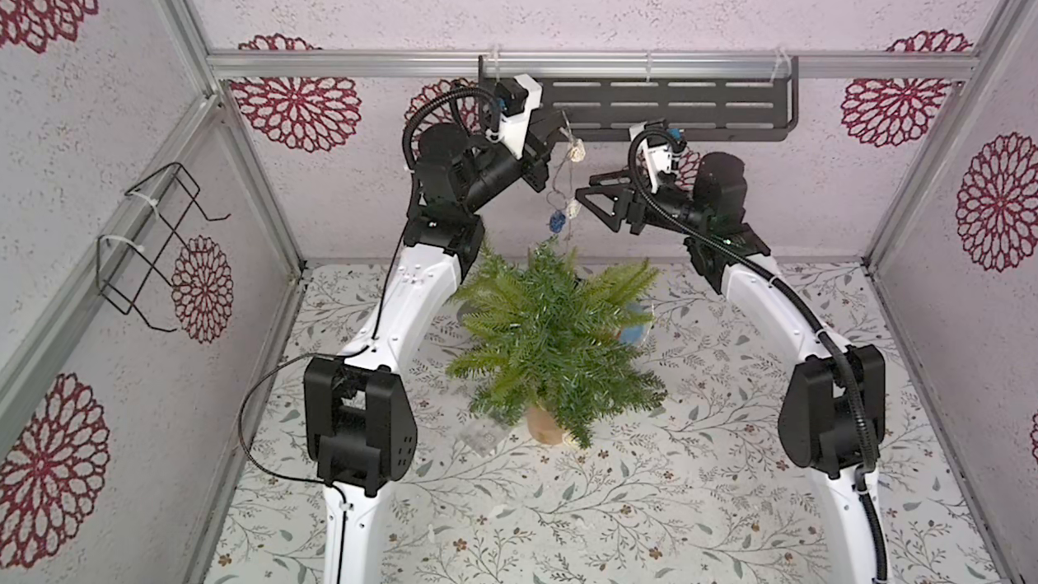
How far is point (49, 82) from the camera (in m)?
0.675
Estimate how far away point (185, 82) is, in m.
0.929
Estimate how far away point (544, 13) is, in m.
0.907
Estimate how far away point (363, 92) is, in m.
0.995
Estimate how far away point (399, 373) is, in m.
0.592
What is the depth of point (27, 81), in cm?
64.6
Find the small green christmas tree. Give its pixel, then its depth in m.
(549, 348), 0.751 m
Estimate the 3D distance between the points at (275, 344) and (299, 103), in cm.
44.7
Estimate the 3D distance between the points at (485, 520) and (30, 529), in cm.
52.3
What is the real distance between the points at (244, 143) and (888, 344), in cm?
118.5
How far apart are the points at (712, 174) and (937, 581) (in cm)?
64.2
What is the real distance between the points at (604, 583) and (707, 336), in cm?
48.1
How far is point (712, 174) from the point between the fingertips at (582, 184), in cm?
19.8
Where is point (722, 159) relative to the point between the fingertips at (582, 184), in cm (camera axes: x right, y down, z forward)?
17.4, -0.8, -10.5
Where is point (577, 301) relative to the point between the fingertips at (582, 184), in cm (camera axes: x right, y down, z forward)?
-1.1, 17.3, -12.5
